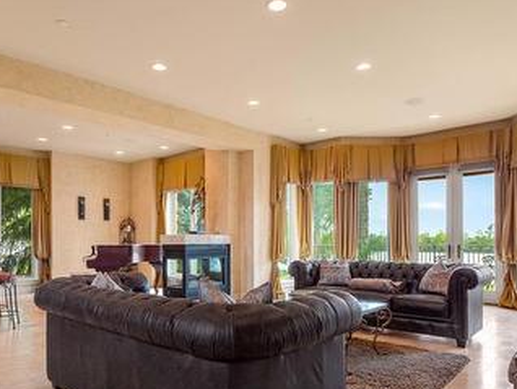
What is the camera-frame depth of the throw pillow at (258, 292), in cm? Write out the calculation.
Opposite edges: (238, 300), (272, 300)
Physical size parallel to the image plane ≈ 19.4 cm
Apparent size = 272 - 238 = 34 px
Focal length ≈ 410 px
Distance from the camera = focal length * physical size / apparent size = 410 * 19.4 / 34 = 233.9 cm
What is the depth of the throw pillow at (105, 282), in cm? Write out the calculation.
Opposite edges: (90, 283), (123, 288)
Physical size parallel to the image plane ≈ 24.2 cm
Apparent size = sqrt((123 - 90)^2 + (288 - 283)^2) = 33 px
Distance from the camera = focal length * physical size / apparent size = 410 * 24.2 / 33 = 300.7 cm
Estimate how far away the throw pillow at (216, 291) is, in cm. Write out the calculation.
Opposite edges: (199, 297), (235, 300)
Physical size parallel to the image plane ≈ 20.7 cm
Apparent size = sqrt((235 - 199)^2 + (300 - 297)^2) = 36 px
Distance from the camera = focal length * physical size / apparent size = 410 * 20.7 / 36 = 235.8 cm
